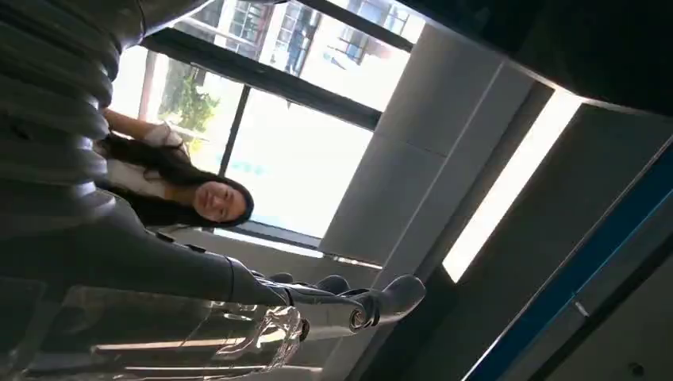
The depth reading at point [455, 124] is 280 centimetres.
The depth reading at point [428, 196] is 312 centimetres.
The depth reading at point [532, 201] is 263 centimetres.
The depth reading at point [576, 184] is 232 centimetres.
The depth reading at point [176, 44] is 240 centimetres.
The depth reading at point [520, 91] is 273 centimetres.
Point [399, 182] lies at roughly 300 centimetres from the camera.
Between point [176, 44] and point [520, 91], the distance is 263 centimetres.
